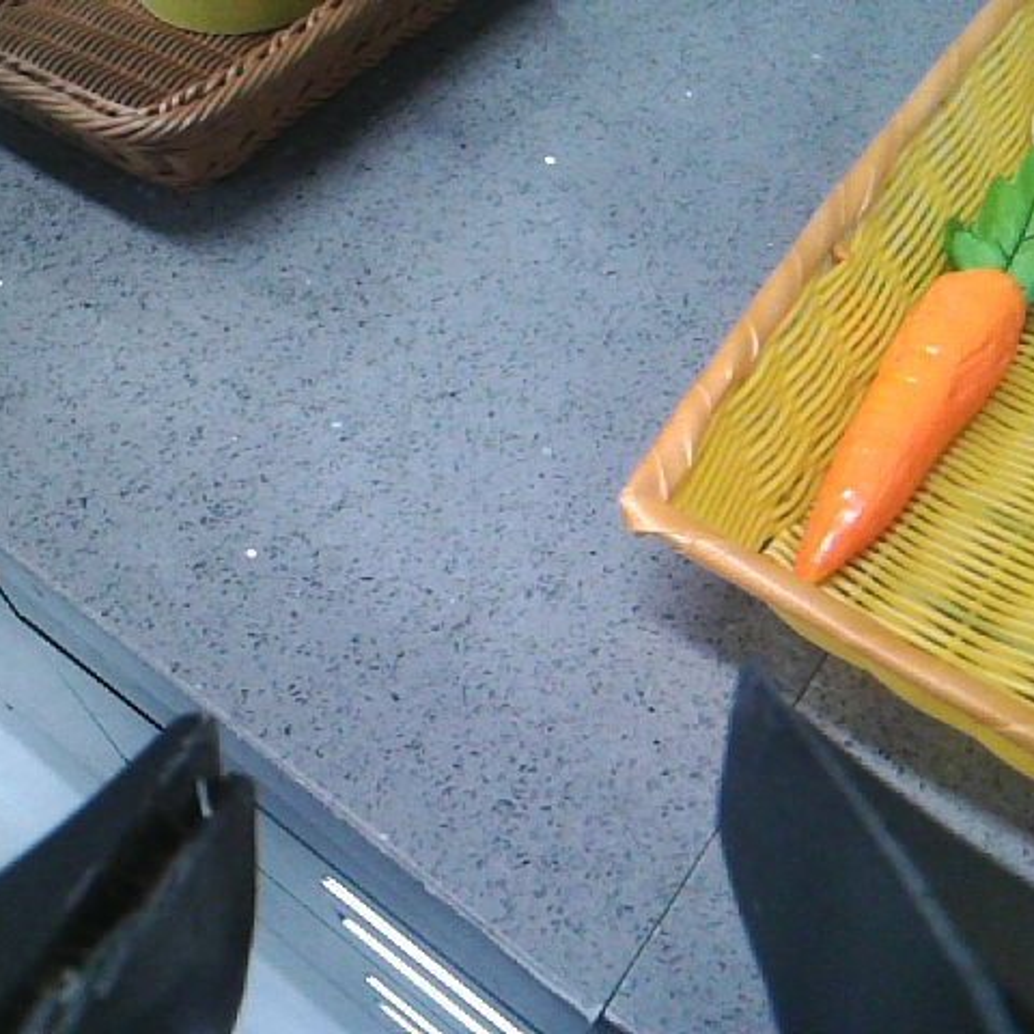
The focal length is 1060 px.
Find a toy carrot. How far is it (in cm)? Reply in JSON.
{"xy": [951, 354], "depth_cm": 36.0}
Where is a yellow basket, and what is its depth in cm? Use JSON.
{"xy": [998, 608], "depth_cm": 34.3}
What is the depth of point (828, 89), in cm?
52.0
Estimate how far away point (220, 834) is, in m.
0.104
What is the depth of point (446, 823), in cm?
31.4
